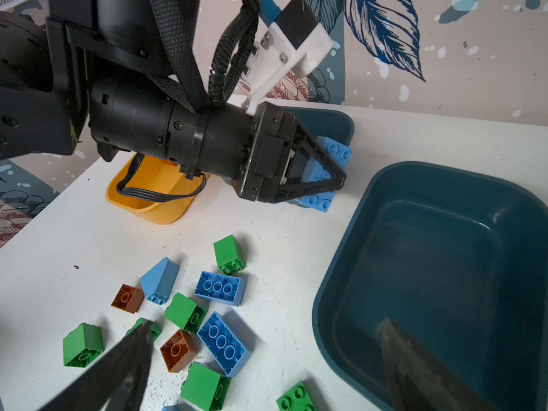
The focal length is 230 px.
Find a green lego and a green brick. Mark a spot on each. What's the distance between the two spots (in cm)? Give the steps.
Green lego: pixel (82, 343), depth ≈ 31.5 cm
Green brick: pixel (228, 254), depth ≈ 33.0 cm
Difference in the image plane ≈ 22.7 cm
Depth difference = 33.0 - 31.5 = 1.5 cm
Total distance = √(difference in the image plane² + depth difference²) = √(22.7² + 1.5²) = 22.7 cm
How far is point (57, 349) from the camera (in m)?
0.36
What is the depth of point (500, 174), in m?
0.32
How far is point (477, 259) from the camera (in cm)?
26.5
